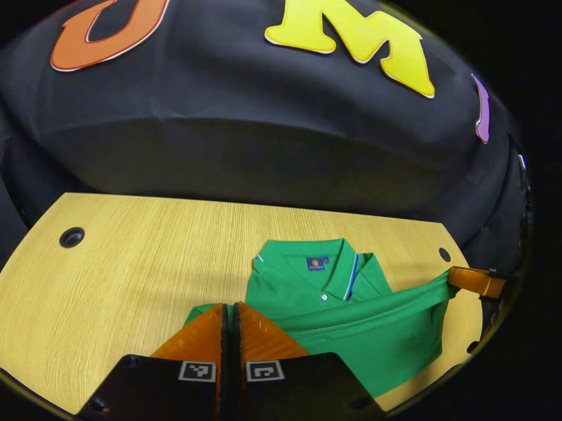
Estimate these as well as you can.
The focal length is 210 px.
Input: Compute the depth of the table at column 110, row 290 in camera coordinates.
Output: Depth: 169 mm.
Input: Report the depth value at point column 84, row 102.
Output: About 180 mm.
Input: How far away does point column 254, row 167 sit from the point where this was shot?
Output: 332 mm, roughly.
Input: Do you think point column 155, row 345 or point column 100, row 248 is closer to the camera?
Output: It's point column 155, row 345.
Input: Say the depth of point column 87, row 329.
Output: It's about 114 mm away.
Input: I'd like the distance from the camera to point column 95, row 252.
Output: I'd estimate 201 mm.
